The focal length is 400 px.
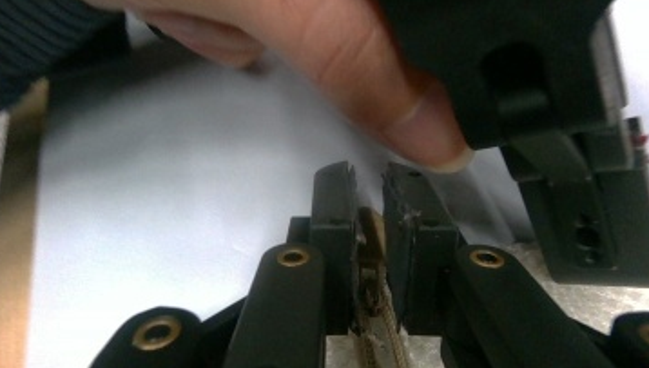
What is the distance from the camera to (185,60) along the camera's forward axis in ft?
0.48

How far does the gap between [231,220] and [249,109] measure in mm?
41

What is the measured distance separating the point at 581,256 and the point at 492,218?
0.120 feet

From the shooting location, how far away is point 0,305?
0.12 metres

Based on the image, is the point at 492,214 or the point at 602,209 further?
the point at 492,214

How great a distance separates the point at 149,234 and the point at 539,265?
4.38 inches

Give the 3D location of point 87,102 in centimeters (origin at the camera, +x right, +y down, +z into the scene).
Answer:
(-8.2, -2.8, 13.6)

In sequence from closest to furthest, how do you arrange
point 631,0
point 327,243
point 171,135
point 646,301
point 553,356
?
point 553,356 → point 327,243 → point 646,301 → point 171,135 → point 631,0

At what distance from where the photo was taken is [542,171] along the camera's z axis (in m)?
0.07

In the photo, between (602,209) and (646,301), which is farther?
(646,301)

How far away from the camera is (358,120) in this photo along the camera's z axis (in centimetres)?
6.6

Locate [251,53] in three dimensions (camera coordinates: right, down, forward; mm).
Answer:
(-16, -29, 88)

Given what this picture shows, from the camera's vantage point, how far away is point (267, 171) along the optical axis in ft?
0.41

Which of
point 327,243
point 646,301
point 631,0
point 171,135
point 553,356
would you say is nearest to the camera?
point 553,356

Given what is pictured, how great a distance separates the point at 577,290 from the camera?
0.349 feet

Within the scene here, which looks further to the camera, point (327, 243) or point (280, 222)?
point (280, 222)

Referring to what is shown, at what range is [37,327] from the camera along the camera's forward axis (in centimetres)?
10.4

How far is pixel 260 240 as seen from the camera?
115 millimetres

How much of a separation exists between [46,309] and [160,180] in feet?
0.15

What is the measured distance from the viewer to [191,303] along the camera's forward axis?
107mm

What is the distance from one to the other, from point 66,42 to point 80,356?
78 millimetres

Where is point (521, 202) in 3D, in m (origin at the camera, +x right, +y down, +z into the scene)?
(0.061, 0.006, 0.122)

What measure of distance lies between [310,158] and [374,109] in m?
0.07
